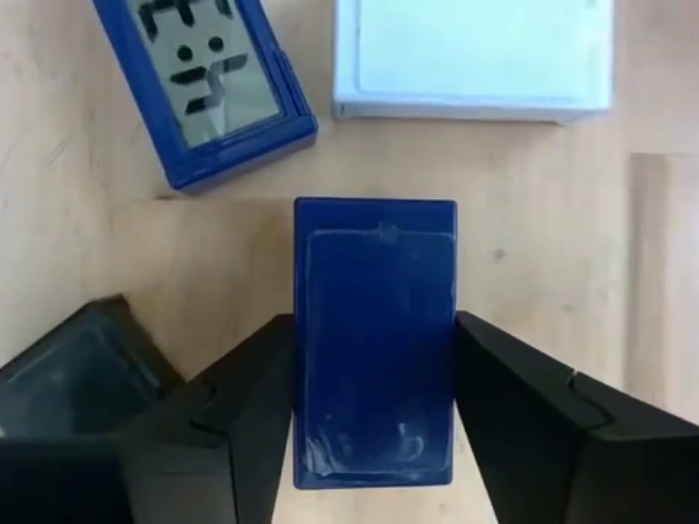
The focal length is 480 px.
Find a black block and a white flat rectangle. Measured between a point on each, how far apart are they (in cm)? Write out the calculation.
Black block: at (77, 371), depth ≈ 10.3 cm
White flat rectangle: at (471, 58), depth ≈ 10.4 cm
Gap across the image ≈ 11.0 cm
Depth gap = 10.4 - 10.3 = 0.1 cm
Straight-line distance = √(gap across the image² + depth gap²) = √(11.0² + 0.1²) = 11.0 cm
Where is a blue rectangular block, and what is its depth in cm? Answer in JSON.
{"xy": [374, 342], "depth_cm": 9.9}
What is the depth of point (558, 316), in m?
0.12
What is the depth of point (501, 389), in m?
0.08
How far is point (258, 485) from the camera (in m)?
0.08
